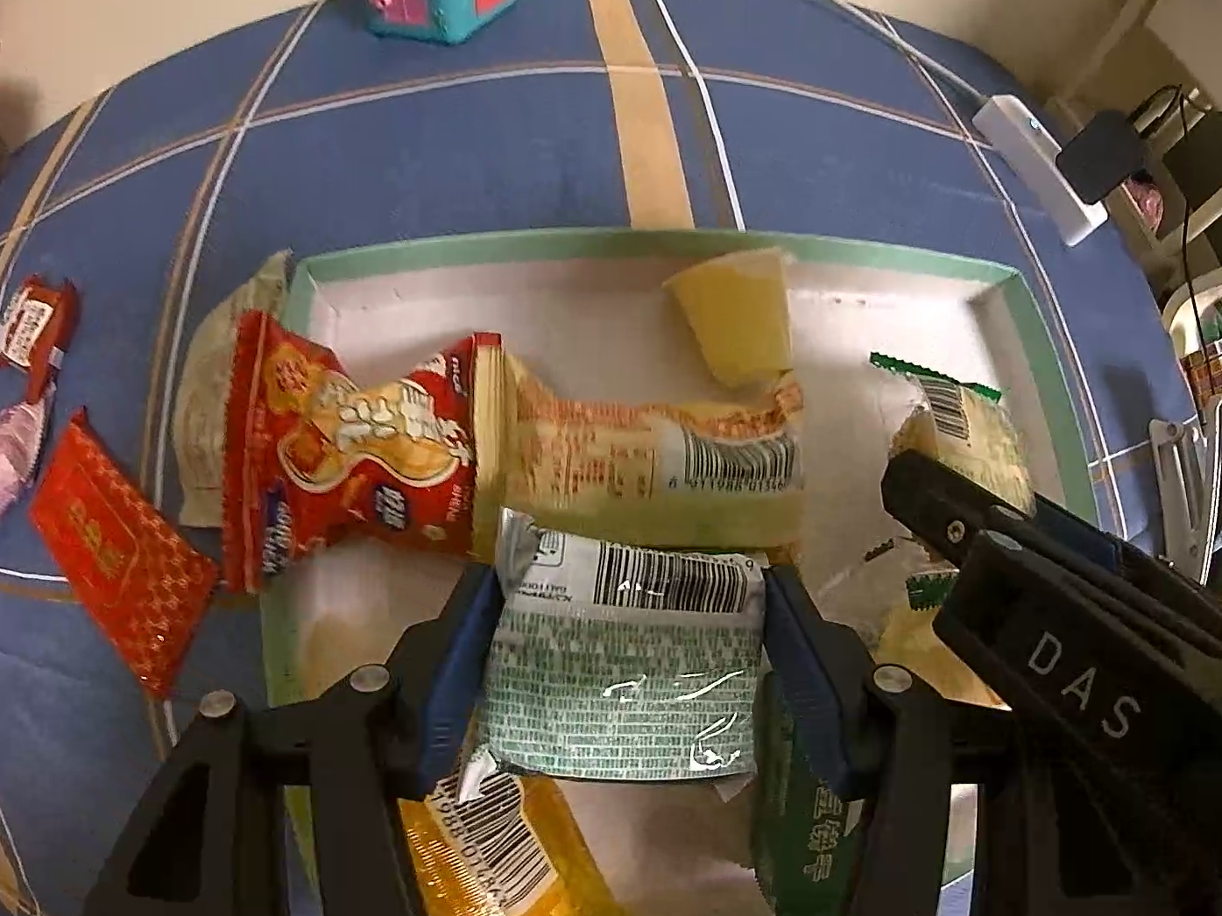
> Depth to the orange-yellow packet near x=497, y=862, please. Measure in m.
0.095 meters
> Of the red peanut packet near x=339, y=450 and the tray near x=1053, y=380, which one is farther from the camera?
the tray
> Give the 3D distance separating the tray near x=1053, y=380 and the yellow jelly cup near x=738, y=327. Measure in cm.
15.6 centimeters
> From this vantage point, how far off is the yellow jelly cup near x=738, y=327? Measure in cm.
16.2 centimeters
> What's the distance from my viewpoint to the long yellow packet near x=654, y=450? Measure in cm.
12.9 centimeters
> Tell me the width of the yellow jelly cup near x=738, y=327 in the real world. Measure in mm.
33 millimeters
